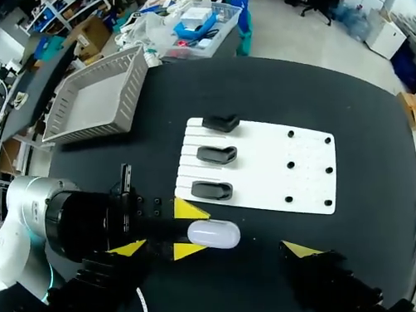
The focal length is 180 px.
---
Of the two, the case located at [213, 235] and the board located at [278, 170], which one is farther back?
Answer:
The board
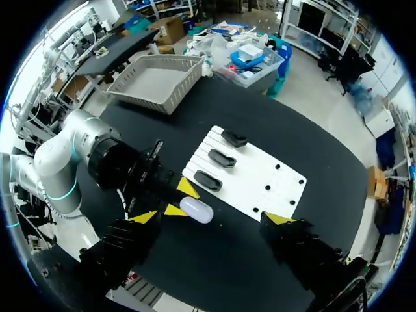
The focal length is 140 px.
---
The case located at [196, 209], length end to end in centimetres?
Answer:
5.0 centimetres
